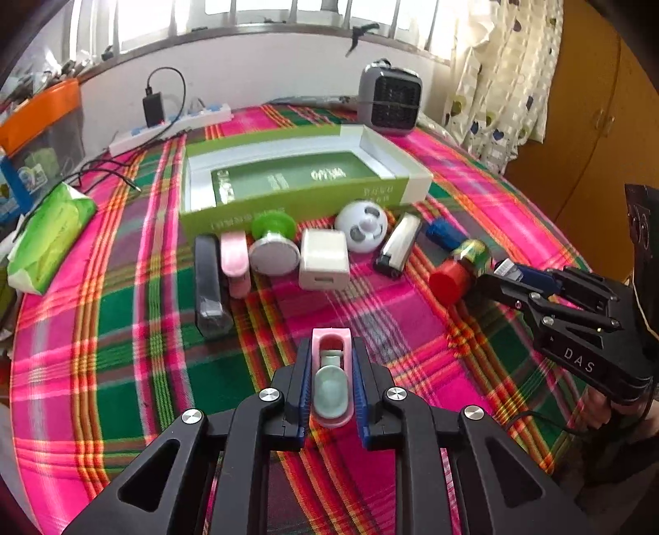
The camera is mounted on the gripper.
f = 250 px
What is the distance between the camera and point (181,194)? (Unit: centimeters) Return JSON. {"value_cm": 17.1}
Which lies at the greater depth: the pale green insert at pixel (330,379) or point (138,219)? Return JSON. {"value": "point (138,219)"}
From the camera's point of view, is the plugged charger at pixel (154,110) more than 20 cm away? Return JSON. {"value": true}
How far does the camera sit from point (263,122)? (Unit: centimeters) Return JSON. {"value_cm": 39.5}
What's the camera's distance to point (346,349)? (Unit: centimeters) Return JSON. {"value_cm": 10.8}
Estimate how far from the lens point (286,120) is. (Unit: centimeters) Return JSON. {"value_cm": 40.3}
